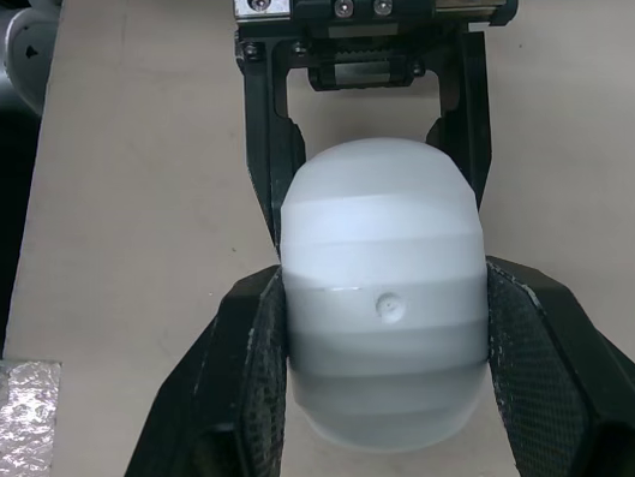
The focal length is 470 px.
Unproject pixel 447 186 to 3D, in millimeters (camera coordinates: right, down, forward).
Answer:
(27, -11, 98)

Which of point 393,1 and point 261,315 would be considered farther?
point 393,1

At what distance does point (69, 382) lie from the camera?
20.1 cm

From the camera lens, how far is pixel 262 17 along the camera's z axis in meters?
0.12

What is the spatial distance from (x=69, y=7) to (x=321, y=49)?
15.5 centimetres

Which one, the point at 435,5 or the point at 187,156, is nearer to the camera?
the point at 435,5

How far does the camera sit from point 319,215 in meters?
0.10

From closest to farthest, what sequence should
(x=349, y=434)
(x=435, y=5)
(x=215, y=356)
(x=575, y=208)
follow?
(x=215, y=356) < (x=349, y=434) < (x=435, y=5) < (x=575, y=208)

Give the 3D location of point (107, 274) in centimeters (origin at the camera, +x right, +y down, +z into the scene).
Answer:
(-8.8, 1.5, 20.5)

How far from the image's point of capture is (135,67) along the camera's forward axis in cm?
21.7

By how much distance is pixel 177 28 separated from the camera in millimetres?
218

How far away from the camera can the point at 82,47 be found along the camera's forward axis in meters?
0.22

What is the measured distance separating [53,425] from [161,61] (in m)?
0.16

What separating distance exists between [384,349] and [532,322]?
2.6 cm

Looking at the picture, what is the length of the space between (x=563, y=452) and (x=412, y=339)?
1.17 inches

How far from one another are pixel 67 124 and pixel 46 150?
0.01 metres

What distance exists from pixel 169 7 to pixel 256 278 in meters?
0.18

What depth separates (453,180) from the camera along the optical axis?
10.1 centimetres

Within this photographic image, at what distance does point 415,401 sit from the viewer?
8.7cm

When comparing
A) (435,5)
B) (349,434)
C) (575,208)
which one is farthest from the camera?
(575,208)

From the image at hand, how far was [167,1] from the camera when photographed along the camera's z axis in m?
0.22

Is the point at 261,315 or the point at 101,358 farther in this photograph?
the point at 101,358

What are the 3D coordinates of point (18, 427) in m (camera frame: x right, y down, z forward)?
(-0.121, 0.077, 0.200)
